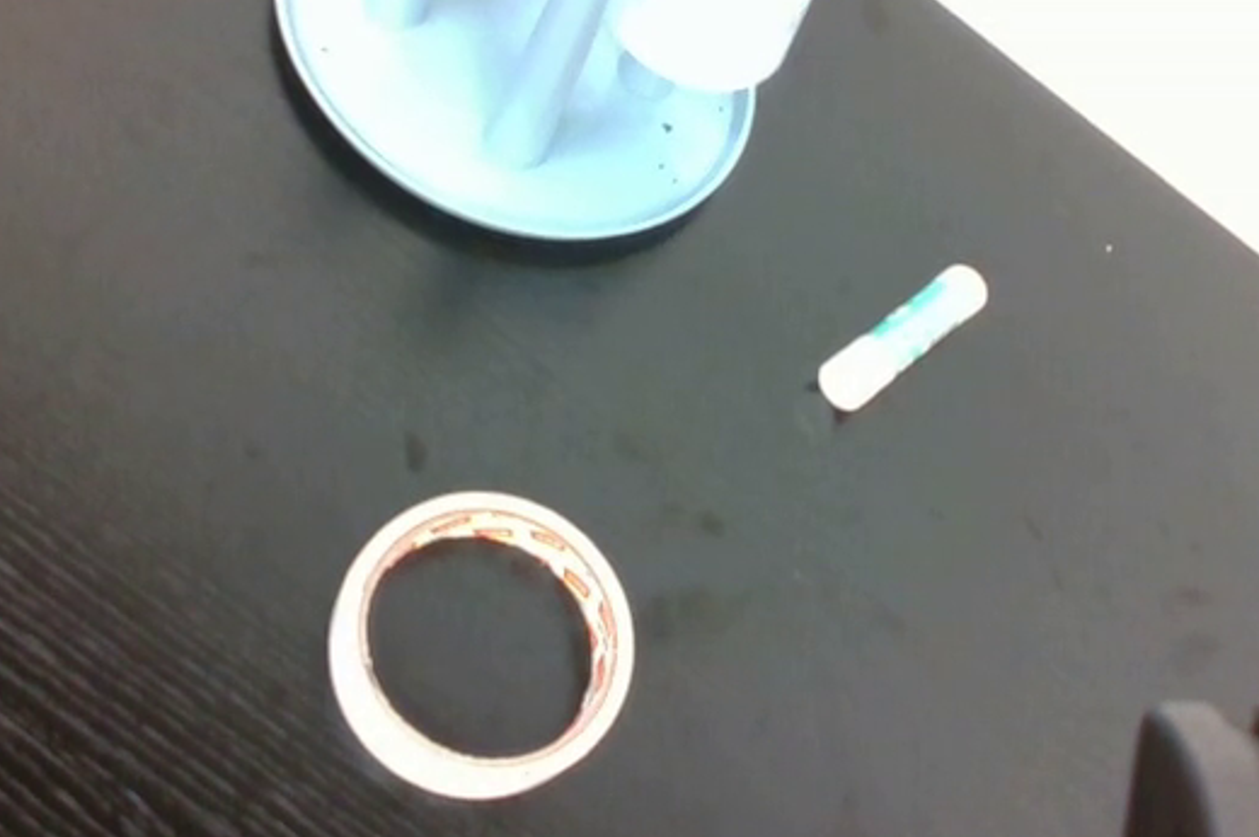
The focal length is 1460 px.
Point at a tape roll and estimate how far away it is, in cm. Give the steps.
Pixel: (507, 521)
Endpoints: (394, 518), (562, 770)
Apparent size = √((562 − 394)² + (770 − 518)²) = 303 px
True size ≈ 9.2 cm
Depth = focal length × true size ÷ apparent size = 1460 × 9.2 ÷ 303 = 44.3 cm
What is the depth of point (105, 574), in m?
0.436
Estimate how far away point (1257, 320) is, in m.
0.666
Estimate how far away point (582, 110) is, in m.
0.566
